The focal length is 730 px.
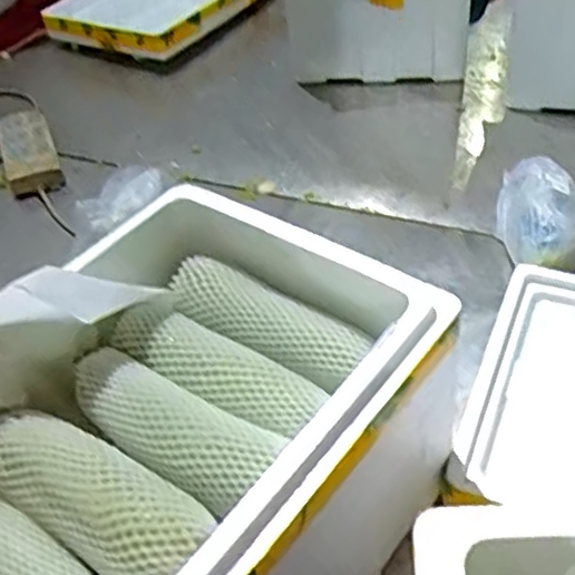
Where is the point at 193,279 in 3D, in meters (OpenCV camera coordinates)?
(-0.079, -0.007, 0.630)

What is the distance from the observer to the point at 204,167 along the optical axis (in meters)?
1.064

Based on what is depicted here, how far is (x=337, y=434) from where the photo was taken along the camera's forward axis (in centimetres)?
45.1

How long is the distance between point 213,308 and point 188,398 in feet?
0.348

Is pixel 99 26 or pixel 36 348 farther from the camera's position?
pixel 99 26

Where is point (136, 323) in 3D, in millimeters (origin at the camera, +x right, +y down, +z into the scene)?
(-122, 29, 609)

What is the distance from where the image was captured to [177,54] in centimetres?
133.4

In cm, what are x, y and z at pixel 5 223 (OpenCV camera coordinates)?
(-37.2, -8.5, 100.3)

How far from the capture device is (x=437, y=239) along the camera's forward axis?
3.043 ft

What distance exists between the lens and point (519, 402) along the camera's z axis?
0.685m

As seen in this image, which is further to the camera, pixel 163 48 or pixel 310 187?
pixel 163 48

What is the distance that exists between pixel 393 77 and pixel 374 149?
0.648 feet

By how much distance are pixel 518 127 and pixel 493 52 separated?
279mm

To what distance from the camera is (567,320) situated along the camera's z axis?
74.4cm

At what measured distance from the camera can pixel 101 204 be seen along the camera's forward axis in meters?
0.914

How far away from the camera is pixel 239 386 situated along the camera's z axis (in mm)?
555

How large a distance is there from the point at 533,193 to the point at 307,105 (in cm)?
46.0

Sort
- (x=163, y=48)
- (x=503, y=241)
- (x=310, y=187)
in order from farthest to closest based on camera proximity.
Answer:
(x=163, y=48), (x=310, y=187), (x=503, y=241)

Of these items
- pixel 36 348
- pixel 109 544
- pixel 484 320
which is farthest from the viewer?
pixel 484 320

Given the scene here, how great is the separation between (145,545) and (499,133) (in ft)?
2.636

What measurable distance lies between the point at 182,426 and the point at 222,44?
103.0cm

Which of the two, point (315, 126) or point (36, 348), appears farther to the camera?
point (315, 126)

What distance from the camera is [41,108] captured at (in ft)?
3.867
